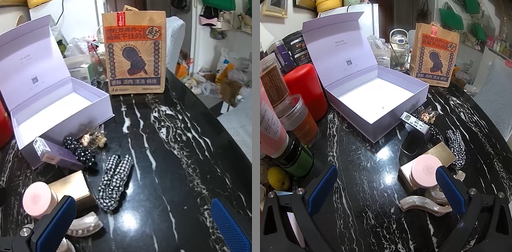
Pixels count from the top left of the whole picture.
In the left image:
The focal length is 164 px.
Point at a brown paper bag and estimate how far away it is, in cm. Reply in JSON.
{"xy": [135, 53], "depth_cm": 35.8}
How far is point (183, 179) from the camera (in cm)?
25.5
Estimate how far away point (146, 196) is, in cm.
23.9
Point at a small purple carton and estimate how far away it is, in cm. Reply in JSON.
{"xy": [54, 152], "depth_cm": 22.2}
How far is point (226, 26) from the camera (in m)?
1.430
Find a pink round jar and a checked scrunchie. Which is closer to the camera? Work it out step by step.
Pink round jar: at (37, 202), depth ≈ 17.0 cm
Checked scrunchie: at (115, 179), depth ≈ 22.9 cm
Compare the depths: 17.0 < 22.9
Answer: pink round jar
